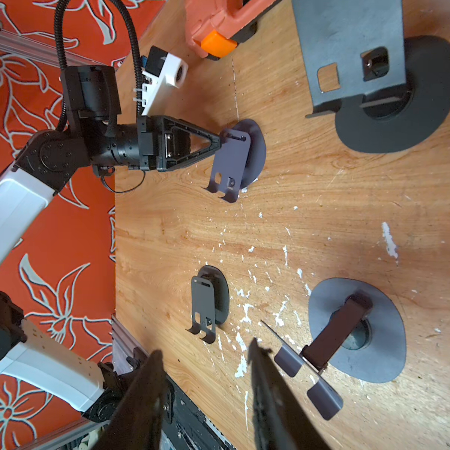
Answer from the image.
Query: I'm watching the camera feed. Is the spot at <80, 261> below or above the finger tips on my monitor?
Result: above
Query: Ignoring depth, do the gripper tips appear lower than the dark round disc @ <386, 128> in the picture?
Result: yes
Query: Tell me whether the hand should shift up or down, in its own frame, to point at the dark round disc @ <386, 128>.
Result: up
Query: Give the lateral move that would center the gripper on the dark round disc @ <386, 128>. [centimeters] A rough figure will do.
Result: 15 cm to the right
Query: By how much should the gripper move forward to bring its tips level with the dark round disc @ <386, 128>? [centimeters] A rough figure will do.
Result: roughly 16 cm
